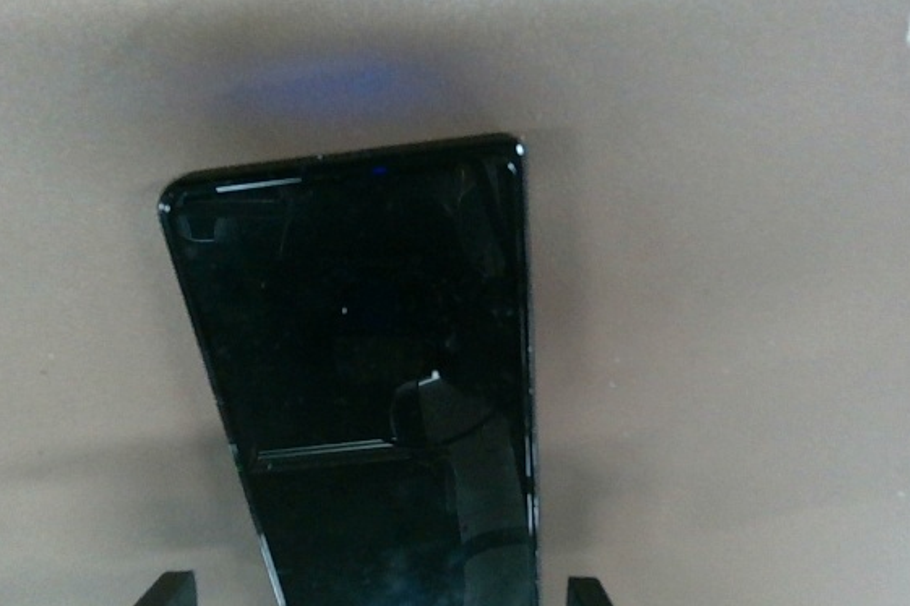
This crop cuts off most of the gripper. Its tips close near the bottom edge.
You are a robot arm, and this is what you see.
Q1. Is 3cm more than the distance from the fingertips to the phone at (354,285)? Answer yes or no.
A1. No

